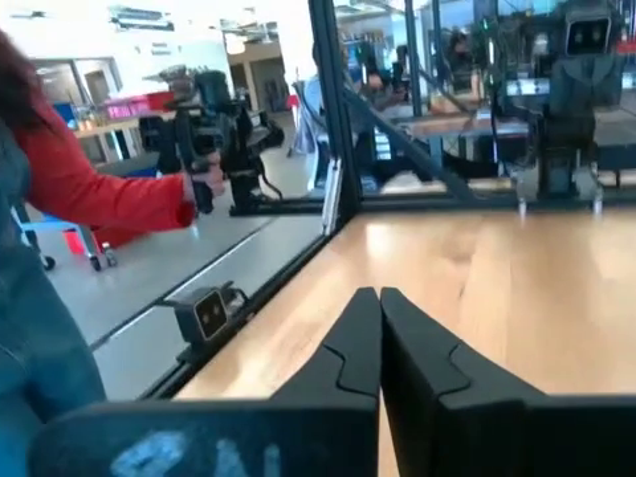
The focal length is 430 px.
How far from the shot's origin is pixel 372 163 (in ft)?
2.79

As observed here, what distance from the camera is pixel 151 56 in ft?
14.18

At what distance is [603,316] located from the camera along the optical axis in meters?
0.39

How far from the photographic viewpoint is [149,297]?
2.72m

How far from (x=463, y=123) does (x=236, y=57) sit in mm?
3137

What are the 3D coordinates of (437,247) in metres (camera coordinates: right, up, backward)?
(0.175, -0.012, -0.612)

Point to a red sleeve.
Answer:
(93, 199)

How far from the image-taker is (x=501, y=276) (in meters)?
0.50

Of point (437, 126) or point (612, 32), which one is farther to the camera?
point (437, 126)

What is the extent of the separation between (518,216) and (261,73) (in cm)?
417.6

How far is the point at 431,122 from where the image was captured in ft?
6.78

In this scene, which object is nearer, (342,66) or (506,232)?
(506,232)

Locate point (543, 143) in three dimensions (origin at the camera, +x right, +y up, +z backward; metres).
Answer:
(0.362, 0.151, -0.660)

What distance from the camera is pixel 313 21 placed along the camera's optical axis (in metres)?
0.73

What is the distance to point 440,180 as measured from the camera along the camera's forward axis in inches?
29.68

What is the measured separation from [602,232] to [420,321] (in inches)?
23.81

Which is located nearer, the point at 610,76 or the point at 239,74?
the point at 610,76

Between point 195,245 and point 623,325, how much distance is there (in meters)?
3.40
